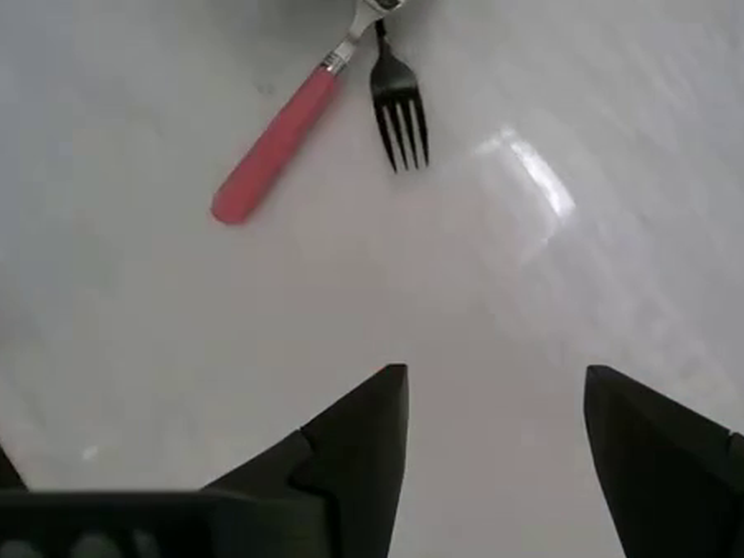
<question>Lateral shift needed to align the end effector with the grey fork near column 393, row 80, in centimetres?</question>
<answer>left 4.0</answer>
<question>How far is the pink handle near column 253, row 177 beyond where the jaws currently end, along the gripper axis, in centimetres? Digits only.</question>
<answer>19.1</answer>
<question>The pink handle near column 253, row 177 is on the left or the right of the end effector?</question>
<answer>left</answer>
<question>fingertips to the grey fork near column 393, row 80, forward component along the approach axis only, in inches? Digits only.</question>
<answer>8.0</answer>
